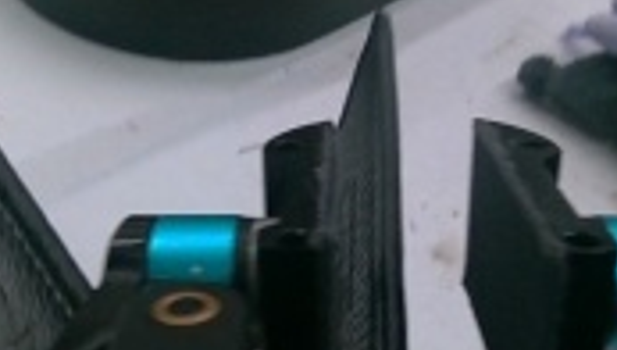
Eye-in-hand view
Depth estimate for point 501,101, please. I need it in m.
0.300

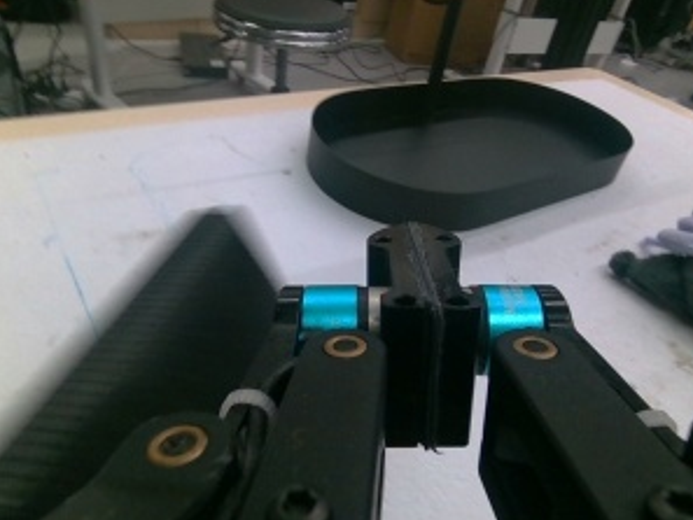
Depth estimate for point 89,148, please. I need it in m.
0.336

